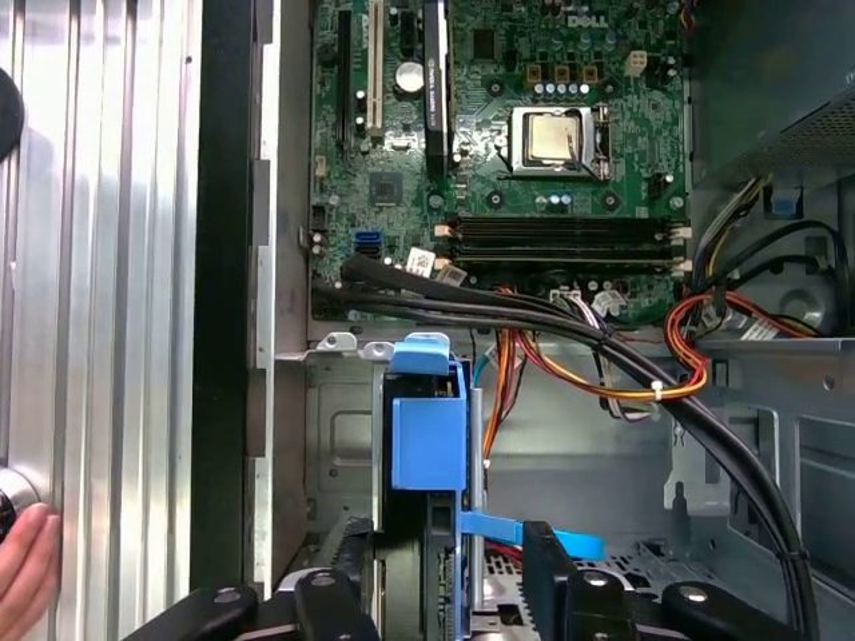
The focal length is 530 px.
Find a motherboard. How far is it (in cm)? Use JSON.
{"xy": [500, 143], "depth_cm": 34.6}
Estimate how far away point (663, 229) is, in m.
0.331
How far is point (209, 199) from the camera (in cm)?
18.6
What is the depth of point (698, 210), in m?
0.354
